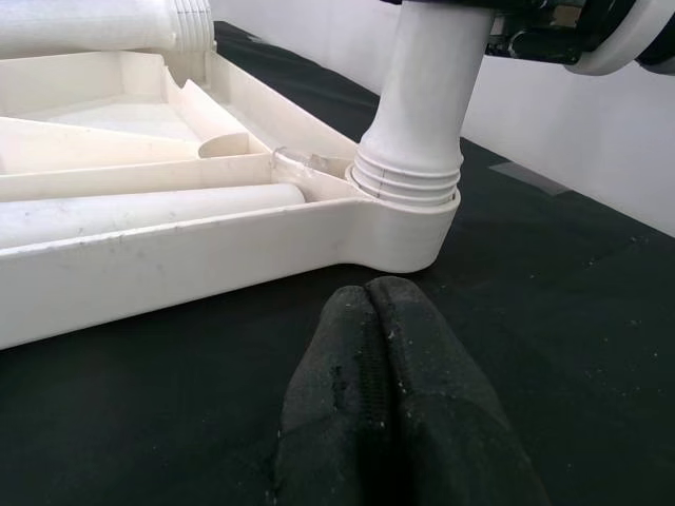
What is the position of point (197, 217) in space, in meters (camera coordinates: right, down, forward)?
(-0.061, -0.016, 0.181)

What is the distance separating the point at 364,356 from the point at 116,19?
1.221 feet

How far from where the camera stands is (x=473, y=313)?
8.29 inches

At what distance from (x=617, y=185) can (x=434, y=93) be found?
10.24 inches

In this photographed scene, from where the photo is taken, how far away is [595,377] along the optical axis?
19.0 cm

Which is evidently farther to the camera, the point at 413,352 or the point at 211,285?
the point at 211,285

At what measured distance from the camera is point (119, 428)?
13.7 centimetres

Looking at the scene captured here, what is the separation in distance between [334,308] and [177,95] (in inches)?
12.52

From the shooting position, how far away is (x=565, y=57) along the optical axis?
0.544 ft

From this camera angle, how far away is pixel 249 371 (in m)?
0.16

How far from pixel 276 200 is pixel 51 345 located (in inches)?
4.28

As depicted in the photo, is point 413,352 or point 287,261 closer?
point 413,352

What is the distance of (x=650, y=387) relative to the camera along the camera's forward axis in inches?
7.56

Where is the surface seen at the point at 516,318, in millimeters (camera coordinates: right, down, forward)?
(86, 32, 213)

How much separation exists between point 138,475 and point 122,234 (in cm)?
8.0

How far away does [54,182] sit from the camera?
0.19 metres

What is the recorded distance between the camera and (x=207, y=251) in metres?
0.17

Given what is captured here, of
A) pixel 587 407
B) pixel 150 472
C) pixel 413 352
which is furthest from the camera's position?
pixel 587 407

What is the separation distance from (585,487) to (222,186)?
193 mm

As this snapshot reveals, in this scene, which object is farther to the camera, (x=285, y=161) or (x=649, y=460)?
(x=285, y=161)

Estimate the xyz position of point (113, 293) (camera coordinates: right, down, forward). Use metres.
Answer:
(-0.086, 0.015, 0.162)

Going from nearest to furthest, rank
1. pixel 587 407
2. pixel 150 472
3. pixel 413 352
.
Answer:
1. pixel 413 352
2. pixel 150 472
3. pixel 587 407

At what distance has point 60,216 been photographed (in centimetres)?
16.2
